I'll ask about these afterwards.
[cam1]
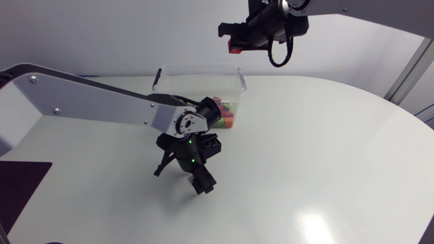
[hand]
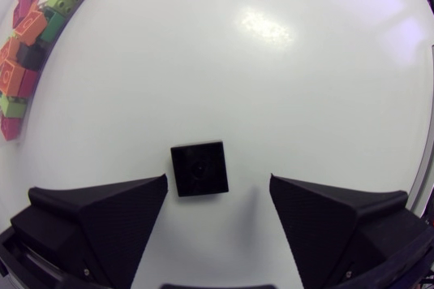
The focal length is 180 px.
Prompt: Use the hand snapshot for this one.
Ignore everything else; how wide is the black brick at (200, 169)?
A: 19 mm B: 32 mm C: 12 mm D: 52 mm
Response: B

